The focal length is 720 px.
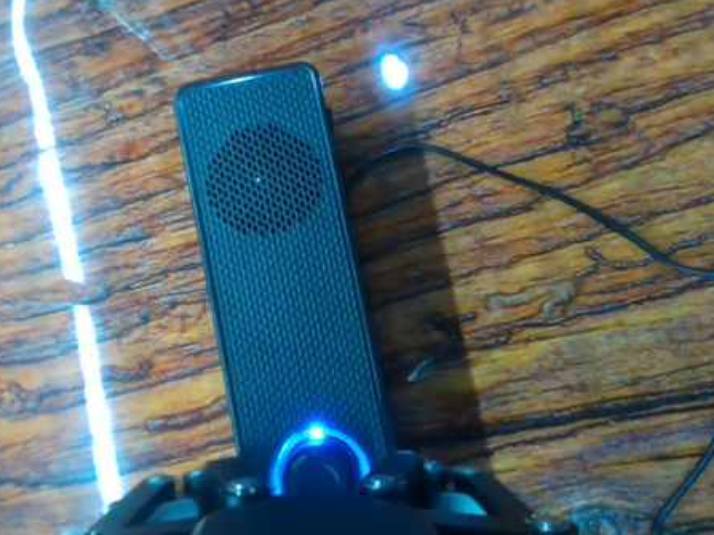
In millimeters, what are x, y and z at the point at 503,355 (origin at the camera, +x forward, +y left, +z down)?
(317, -64, 38)

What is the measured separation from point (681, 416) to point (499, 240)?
0.340 feet

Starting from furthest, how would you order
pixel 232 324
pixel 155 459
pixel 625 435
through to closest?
pixel 155 459
pixel 625 435
pixel 232 324

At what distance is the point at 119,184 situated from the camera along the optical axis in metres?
0.343

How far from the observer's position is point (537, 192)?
0.321 m

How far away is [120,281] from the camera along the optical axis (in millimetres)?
340

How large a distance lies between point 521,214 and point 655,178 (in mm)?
58

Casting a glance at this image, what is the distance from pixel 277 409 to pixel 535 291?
0.415ft

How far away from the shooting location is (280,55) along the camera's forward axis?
1.114 ft

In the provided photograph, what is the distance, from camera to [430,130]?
329 mm

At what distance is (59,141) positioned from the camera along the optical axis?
348 millimetres

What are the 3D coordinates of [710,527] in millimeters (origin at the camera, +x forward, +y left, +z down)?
(302, -144, 106)

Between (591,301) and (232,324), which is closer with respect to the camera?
(232,324)

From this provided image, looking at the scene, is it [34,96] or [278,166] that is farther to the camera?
[34,96]

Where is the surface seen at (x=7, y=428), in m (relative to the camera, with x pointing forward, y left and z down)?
(0.340, 0.167, 0.077)

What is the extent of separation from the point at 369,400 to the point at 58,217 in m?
0.185

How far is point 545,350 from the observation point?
0.315 m

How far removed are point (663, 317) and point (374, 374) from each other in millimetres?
132

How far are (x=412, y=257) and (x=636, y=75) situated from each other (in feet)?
0.409

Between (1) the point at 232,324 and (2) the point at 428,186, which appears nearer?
(1) the point at 232,324

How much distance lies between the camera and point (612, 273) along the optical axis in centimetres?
31.5

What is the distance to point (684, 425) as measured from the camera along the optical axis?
30.7 cm

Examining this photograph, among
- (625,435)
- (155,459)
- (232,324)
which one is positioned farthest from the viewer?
(155,459)
